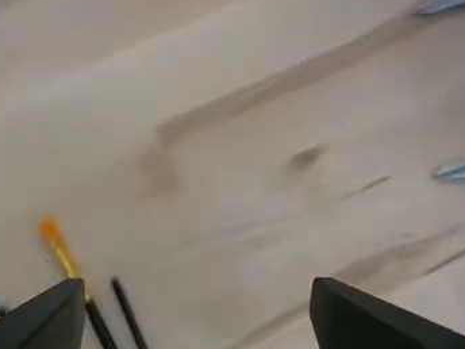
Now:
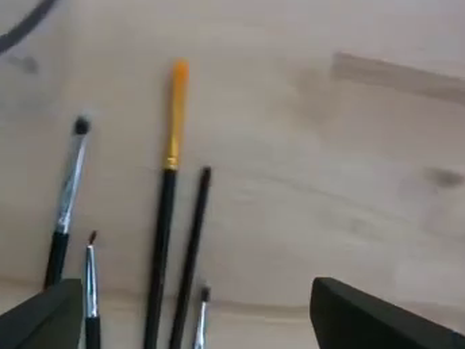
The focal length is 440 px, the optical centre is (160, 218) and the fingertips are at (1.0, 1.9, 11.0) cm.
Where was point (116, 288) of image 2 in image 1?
out of view
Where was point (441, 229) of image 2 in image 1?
[324, 200]
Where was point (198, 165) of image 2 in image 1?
[105, 282]
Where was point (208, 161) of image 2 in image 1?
[111, 274]
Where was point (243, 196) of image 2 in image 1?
[153, 280]
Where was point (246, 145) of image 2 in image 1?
[131, 243]
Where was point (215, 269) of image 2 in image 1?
out of view
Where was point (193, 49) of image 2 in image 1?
[47, 200]
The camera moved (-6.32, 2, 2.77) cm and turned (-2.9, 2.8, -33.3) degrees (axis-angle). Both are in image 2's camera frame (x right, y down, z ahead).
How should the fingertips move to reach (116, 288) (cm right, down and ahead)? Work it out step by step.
In image 1: out of view, so can't triangulate
Depth by eye ≈ 18.7 cm
Right of the camera = (x - centre x) × depth / focal length = (116 - 160) × 18.7 / 440 = -1.9 cm
Down from the camera = (y - centre y) × depth / focal length = (288 - 218) × 18.7 / 440 = 3.0 cm
Offset = (right, down, depth) - fingertips = (-1.9, 3.0, 18.7) - (1.0, 1.9, 11.0) = (-2.9, 1.1, 7.7) cm
Is that point where the fingertips would close? no
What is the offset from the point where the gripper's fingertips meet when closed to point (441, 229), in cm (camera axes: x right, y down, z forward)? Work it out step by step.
In image 1: (324, 200)
Lens distortion: small
Without the rotation = (324, 200) rotated by (2.9, -2.8, 33.3) degrees = (290, 265)
Parallax in x = 290 - 441 = -151 px
Pixels from centre = 290 - 160 = 130 px
Depth = (focal length × move right - pixels from centre × move ahead) / parallax = (440 × (-6.32) - 130 × 2.77) / (-151) = (-2780.8 - 360.1) / (-151) = -3140.9 / (-151) = 20.8 cm
Right of the camera = (x - centre x) × depth / focal length = (441 - 160) × 20.8 / 440 = 13.3 cm
Down from the camera = (y - centre y) × depth / focal length = (229 - 218) × 20.8 / 440 = 0.5 cm
Offset = (right, down, depth) - fingertips = (13.3, 0.5, 20.8) - (1.0, 1.9, 11.0) = (12.3, -1.4, 9.8) cm
Is that point where the fingertips would close? no
